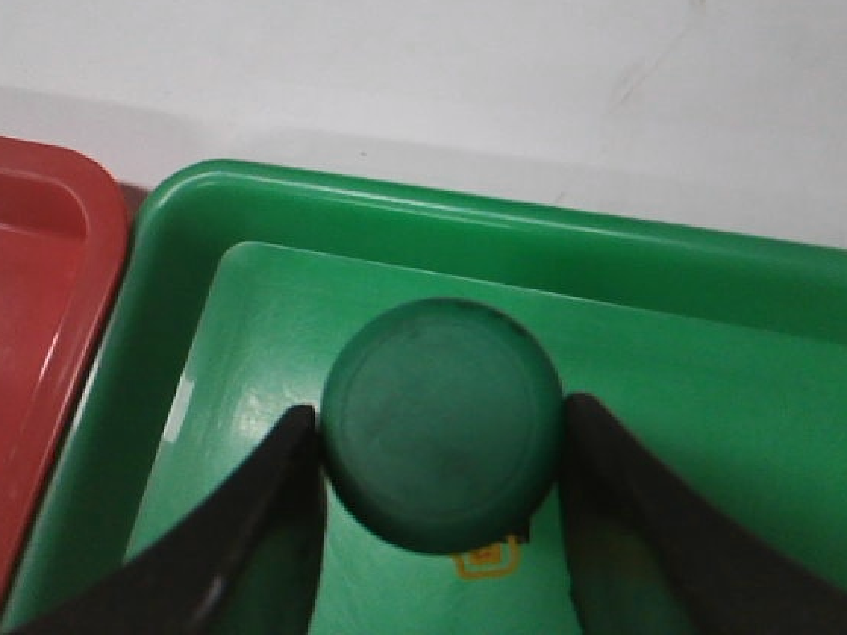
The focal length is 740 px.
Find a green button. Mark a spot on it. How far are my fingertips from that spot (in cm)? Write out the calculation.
Where the fingertips would meet: at (453, 458), depth: about 11.7 cm
Green button: at (441, 400), depth: about 11.5 cm
Forward = object depth - fingertip depth = 11.5 - 11.7 = -0.2 cm
Right of the fingertips: about -0.2 cm
Down from the fingertips: about -0.9 cm
Total distance = sqrt(forward^2 + right^2 + down^2) = sqrt((-0.2)^2 + (-0.2)^2 + (-0.9)^2) = 0.9 cm
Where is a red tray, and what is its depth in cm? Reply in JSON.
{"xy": [40, 214], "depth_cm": 26.9}
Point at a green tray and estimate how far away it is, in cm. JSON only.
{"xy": [761, 361], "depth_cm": 22.6}
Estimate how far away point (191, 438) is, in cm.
24.4
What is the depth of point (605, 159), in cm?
25.1
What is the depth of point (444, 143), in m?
0.262
